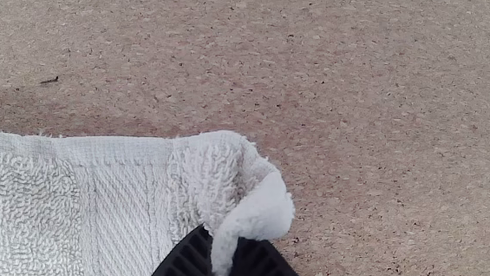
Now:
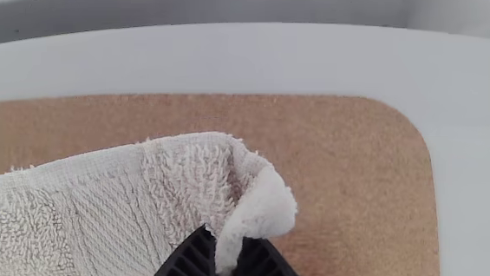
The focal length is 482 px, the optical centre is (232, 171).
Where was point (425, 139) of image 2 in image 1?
out of view
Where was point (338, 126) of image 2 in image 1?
[455, 15]
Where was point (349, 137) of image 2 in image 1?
[473, 35]
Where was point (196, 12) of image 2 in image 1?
out of view
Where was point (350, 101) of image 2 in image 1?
out of view
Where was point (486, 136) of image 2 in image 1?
out of view
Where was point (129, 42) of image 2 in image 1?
out of view
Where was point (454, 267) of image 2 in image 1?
out of view
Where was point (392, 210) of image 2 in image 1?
out of view
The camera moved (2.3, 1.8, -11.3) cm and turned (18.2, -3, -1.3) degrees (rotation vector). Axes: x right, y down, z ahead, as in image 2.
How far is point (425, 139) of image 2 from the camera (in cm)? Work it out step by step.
In image 1: out of view, so can't triangulate
Depth ≈ 24.7 cm
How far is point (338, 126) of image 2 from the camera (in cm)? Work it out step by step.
In image 1: (455, 15)
Lens distortion: too large to triangulate
Depth ≈ 24.9 cm
